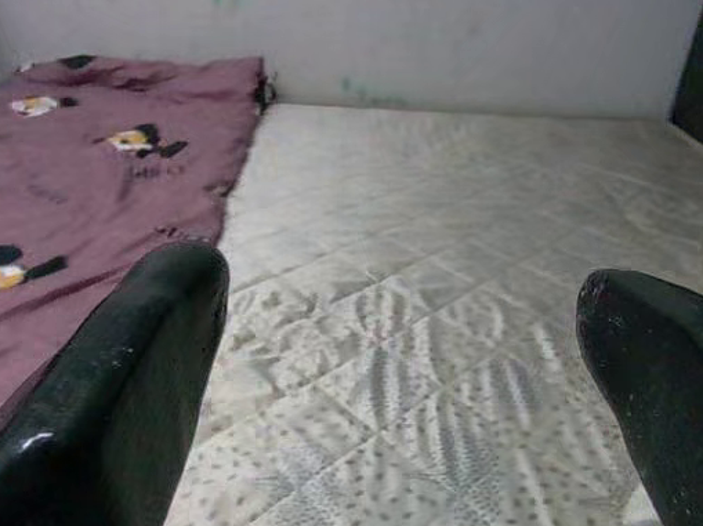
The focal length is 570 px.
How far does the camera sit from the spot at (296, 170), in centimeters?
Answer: 108.4cm.
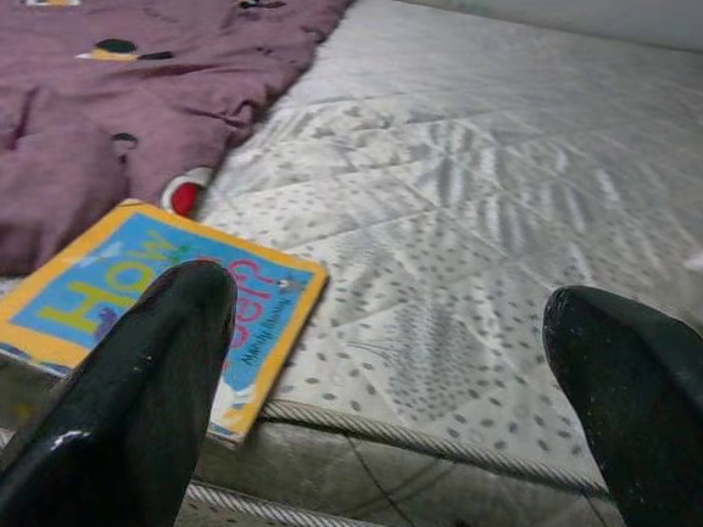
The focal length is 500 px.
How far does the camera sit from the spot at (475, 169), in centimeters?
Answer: 60.3cm.
